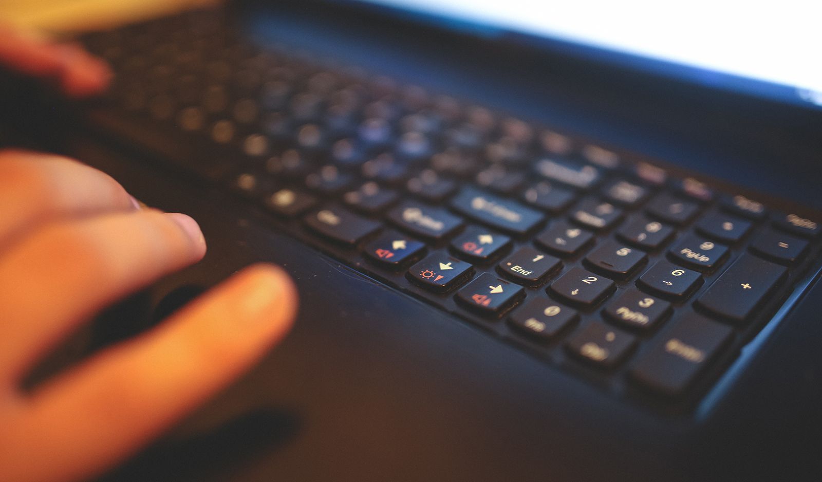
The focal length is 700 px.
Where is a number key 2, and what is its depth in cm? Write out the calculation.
Pixel: (582, 287)
Endpoints: (550, 286), (613, 289)
Span in pixels = sqrt((613 - 550)^2 + (289 - 286)^2) = 63 px
Real span ≈ 1.7 cm
Depth = focal length * real span / span in pixels = 700 * 1.7 / 63 = 18.9 cm
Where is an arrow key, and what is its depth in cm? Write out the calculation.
Pixel: (490, 294)
Endpoints: (456, 294), (524, 294)
Span in pixels = 524 - 456 = 68 px
Real span ≈ 1.9 cm
Depth = focal length * real span / span in pixels = 700 * 1.9 / 68 = 19.6 cm
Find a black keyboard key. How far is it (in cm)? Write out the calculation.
Pixel: (680, 354)
Endpoints: (643, 385), (720, 323)
Span in pixels = sqrt((720 - 643)^2 + (385 - 323)^2) = 99 px
Real span ≈ 2.4 cm
Depth = focal length * real span / span in pixels = 700 * 2.4 / 99 = 17.0 cm
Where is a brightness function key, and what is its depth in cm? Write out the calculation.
Pixel: (440, 272)
Endpoints: (406, 274), (472, 272)
Span in pixels = sqrt((472 - 406)^2 + (274 - 272)^2) = 66 px
Real span ≈ 1.9 cm
Depth = focal length * real span / span in pixels = 700 * 1.9 / 66 = 20.2 cm
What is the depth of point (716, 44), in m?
0.26
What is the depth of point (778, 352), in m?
0.18
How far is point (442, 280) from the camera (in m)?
0.20
